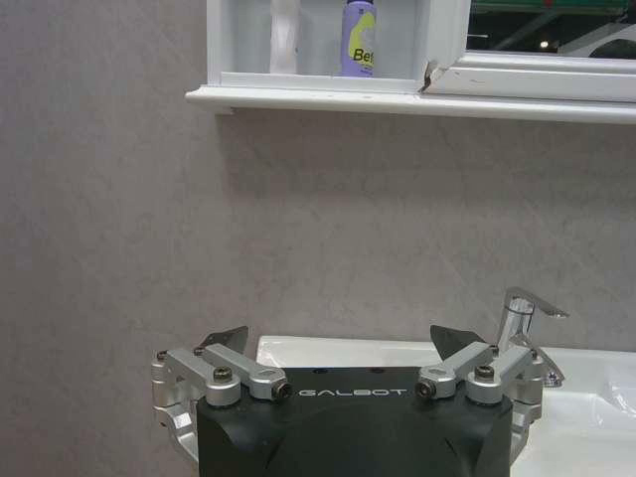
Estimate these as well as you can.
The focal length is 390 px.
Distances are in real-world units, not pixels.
Kindly provide the distance between the spot at pixel (442, 289) and the spot at pixel (576, 15).
=> approximately 420 mm
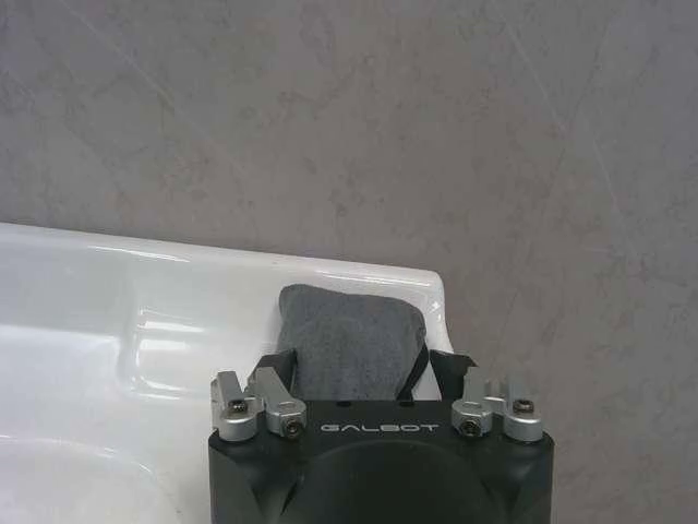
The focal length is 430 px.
Kindly provide the distance between the spot at pixel (435, 344) and the spot at pixel (301, 106).
=> approximately 181 mm
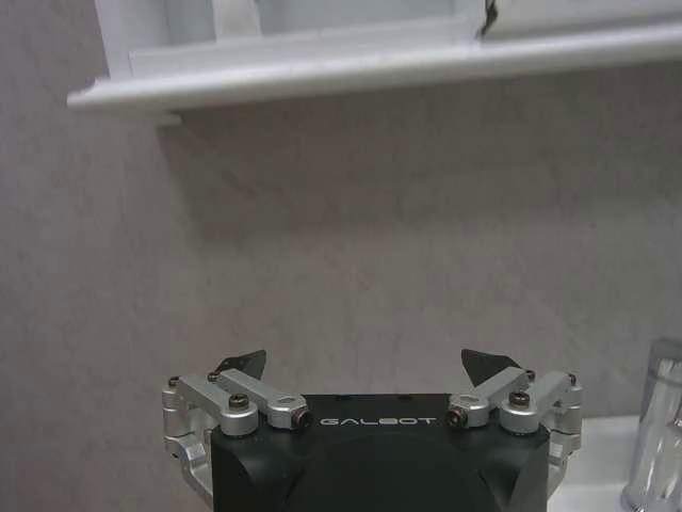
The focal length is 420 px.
Kindly provide the distance between the spot at pixel (515, 348) and the spot at pixel (612, 178).
=> approximately 198 mm
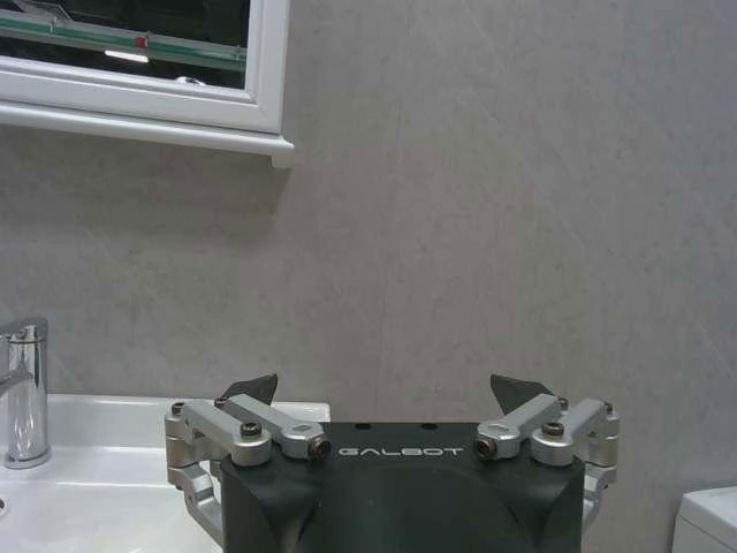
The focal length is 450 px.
Kindly provide the distance between the spot at pixel (179, 282) and the spot at pixel (430, 229).
=> approximately 398 mm
